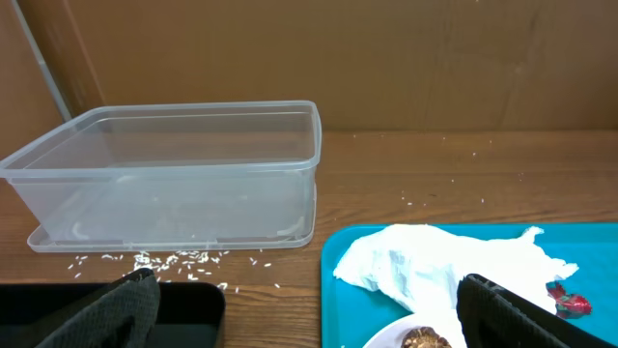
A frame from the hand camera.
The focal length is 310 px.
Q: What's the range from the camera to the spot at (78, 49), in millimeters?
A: 567 mm
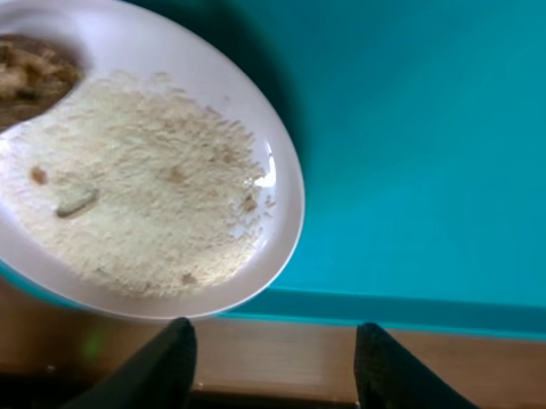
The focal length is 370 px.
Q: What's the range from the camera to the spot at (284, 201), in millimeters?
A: 194 mm
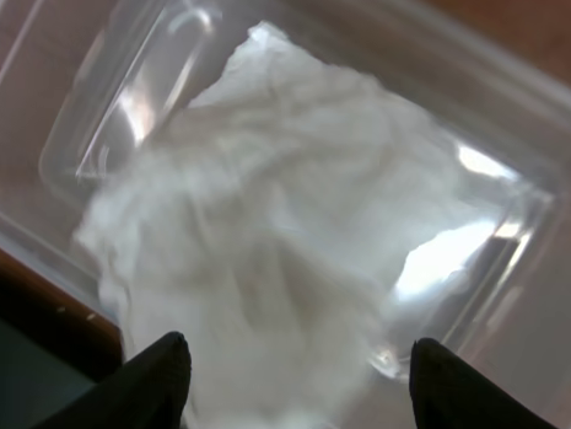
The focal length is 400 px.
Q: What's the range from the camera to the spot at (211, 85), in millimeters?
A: 274 mm
